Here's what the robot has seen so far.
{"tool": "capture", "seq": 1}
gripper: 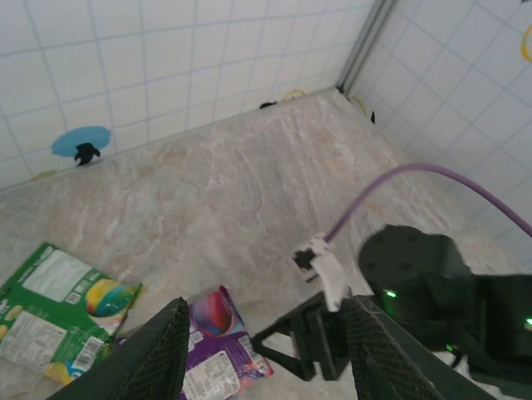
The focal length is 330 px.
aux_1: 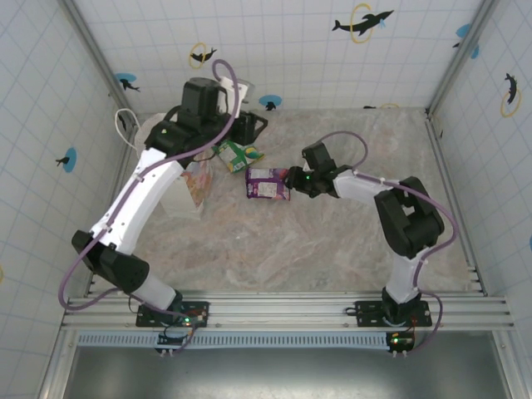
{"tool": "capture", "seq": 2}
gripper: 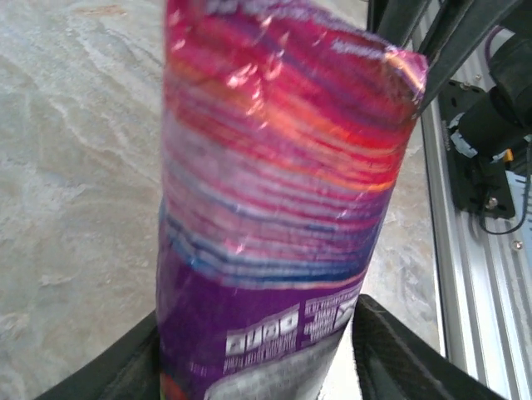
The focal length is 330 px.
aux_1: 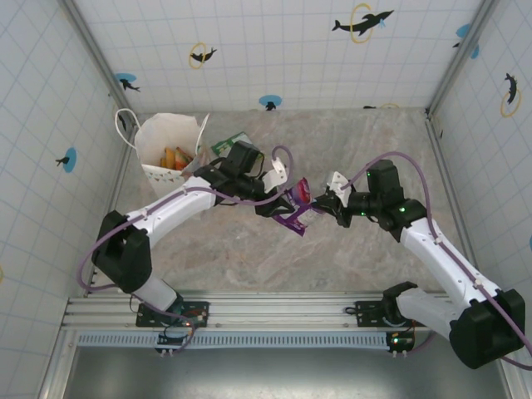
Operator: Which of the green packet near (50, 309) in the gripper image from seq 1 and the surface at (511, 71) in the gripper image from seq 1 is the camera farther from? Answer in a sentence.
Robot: The surface at (511, 71) in the gripper image from seq 1 lies farther out.
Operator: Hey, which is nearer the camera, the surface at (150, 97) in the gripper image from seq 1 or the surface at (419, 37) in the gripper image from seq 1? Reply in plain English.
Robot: Looks like the surface at (150, 97) in the gripper image from seq 1.
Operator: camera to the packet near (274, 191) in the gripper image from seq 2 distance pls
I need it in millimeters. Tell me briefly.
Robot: Roughly 53 millimetres.
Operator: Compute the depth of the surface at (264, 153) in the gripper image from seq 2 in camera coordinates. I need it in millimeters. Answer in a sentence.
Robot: I'd estimate 49 millimetres.
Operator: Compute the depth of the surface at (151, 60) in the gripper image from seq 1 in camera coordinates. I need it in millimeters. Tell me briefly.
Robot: About 484 millimetres from the camera.
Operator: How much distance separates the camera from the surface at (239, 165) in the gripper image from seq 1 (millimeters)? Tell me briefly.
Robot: About 604 millimetres from the camera.
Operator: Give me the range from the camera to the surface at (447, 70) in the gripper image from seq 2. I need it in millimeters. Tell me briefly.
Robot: Around 81 millimetres.
